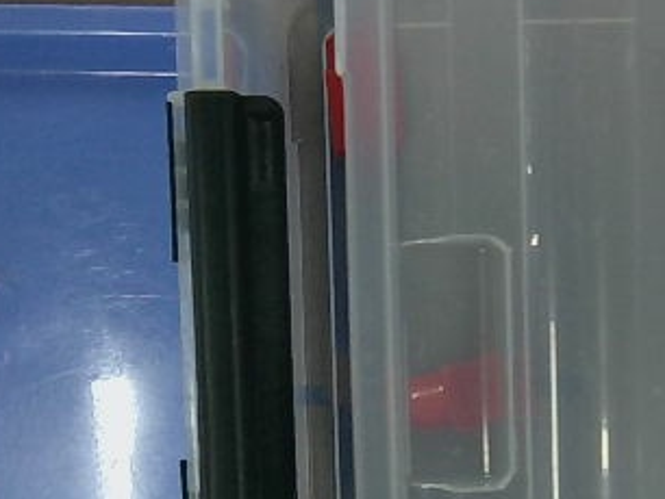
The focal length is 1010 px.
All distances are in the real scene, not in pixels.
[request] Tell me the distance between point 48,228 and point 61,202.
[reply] roughly 1.4 cm
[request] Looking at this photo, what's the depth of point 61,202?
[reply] Around 50.3 cm.
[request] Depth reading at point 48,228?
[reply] The camera is 50.3 cm from point 48,228.
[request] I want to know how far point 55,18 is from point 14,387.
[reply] Approximately 17.9 cm.
